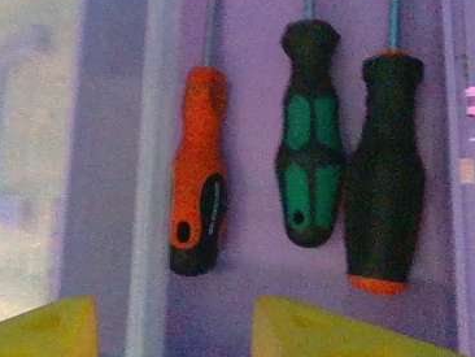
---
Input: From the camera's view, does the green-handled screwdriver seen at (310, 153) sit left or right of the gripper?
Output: Right
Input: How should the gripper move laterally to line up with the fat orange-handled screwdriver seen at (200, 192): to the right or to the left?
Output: Right
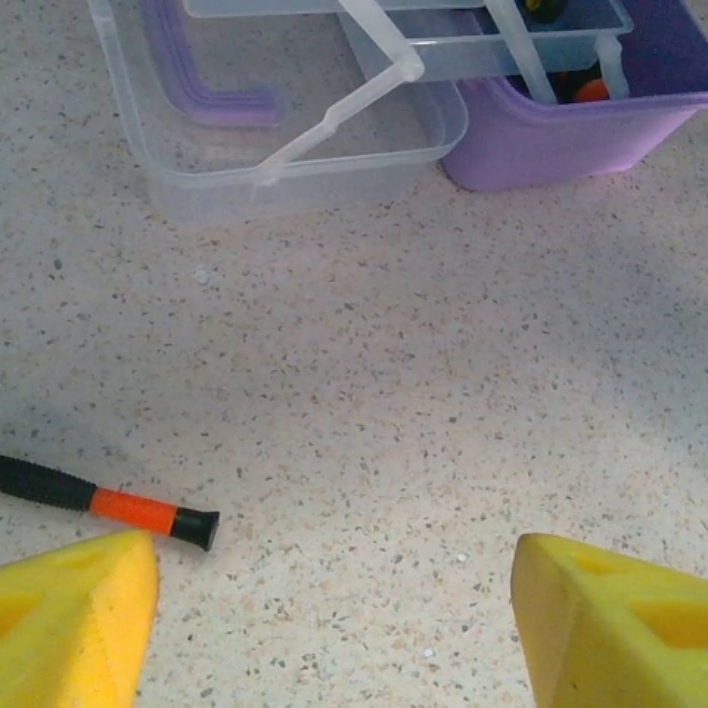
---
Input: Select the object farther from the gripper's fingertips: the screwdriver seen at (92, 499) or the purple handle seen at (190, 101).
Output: The purple handle
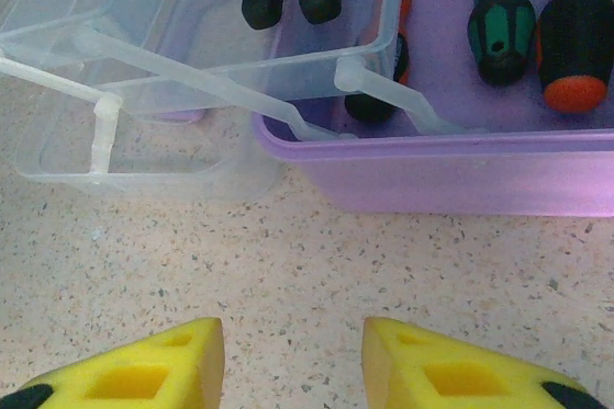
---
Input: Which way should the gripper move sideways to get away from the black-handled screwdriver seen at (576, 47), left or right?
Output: Left
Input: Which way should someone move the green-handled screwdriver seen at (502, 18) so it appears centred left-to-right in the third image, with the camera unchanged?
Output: Left
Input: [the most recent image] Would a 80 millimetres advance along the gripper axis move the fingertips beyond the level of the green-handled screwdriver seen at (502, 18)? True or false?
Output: False
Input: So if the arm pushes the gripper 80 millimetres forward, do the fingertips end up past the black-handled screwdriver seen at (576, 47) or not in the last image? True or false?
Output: False
